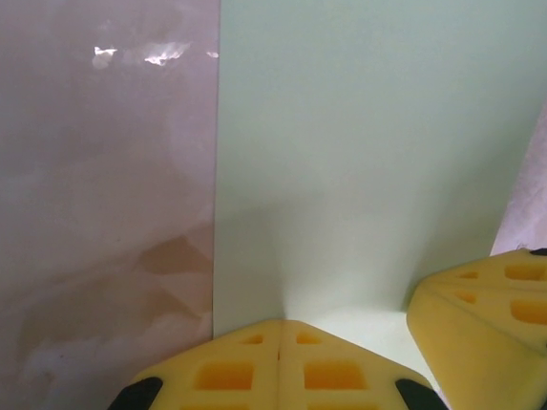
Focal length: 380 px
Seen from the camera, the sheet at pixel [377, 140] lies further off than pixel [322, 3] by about 0.023 m.
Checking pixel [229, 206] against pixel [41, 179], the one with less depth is pixel [41, 179].
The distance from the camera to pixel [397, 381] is 0.063 m.
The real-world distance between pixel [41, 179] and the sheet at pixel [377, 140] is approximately 0.069 m.
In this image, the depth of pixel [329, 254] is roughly 0.094 m.
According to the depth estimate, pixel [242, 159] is 0.068 m from the camera.
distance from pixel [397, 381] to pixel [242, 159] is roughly 0.047 m
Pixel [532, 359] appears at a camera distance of 0.068 m.
